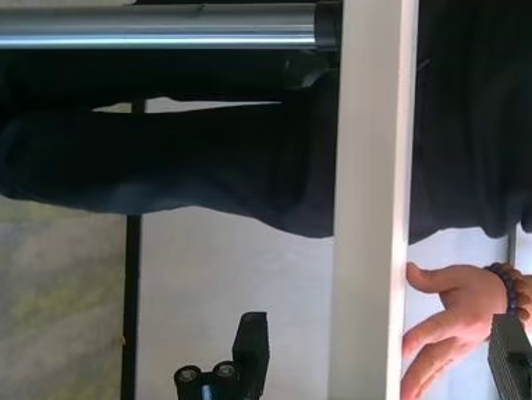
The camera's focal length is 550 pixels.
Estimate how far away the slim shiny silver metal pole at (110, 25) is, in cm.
34.9
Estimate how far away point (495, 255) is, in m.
1.303
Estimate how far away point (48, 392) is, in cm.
116.6
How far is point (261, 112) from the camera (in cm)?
73.8
